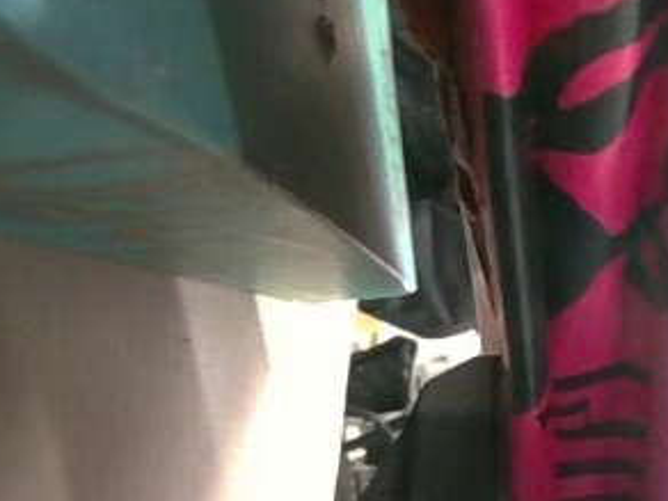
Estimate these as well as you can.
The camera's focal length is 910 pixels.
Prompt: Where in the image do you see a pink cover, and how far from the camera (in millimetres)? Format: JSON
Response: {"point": [614, 440], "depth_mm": 64}

